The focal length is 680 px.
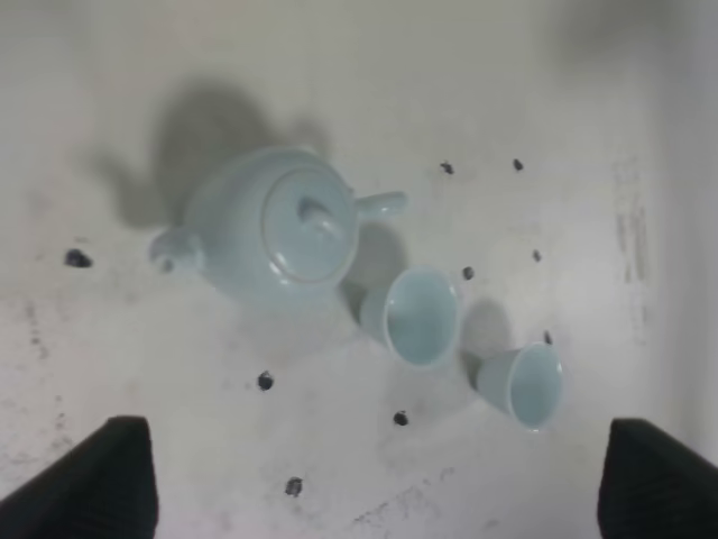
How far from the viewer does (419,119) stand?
428 mm

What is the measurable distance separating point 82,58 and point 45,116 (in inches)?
1.20

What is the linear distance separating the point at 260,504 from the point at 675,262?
1.554ft

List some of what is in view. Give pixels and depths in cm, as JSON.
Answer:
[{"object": "teapot", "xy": [276, 225], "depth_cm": 27.2}]

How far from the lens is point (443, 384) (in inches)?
17.51

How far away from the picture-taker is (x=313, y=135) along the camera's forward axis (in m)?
0.375

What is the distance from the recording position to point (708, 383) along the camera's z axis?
694mm

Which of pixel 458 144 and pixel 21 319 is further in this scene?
pixel 458 144

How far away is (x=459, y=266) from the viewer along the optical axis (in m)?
0.454

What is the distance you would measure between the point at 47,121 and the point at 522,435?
0.374 metres

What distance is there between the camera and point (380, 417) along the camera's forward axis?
0.409 metres

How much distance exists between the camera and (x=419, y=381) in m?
0.430

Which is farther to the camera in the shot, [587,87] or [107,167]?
[587,87]

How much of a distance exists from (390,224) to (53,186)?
0.193 meters

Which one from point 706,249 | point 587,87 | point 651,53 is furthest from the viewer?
point 706,249

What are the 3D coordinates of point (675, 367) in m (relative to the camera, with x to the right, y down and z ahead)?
(0.299, 0.096, 0.649)

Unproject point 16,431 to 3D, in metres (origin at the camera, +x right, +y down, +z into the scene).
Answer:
(-0.139, 0.067, 0.280)

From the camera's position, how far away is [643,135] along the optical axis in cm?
60.9
